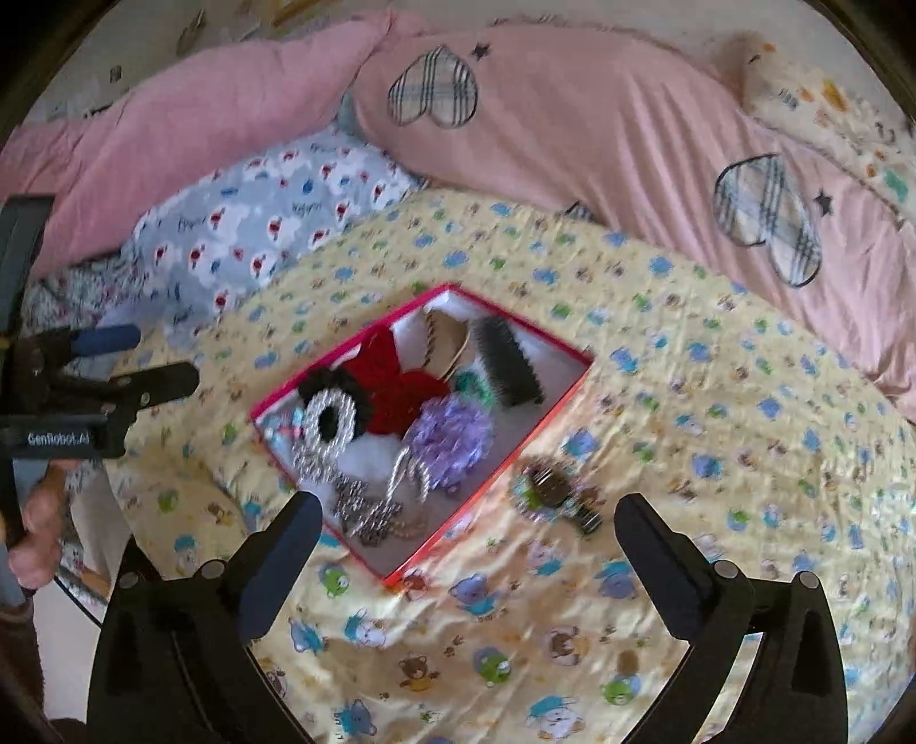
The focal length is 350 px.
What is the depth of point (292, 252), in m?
0.532
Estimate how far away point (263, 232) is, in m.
0.457
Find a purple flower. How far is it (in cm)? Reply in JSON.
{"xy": [450, 438], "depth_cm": 28.1}
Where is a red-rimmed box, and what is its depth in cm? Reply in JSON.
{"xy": [561, 368], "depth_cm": 36.4}
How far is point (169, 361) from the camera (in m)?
0.375
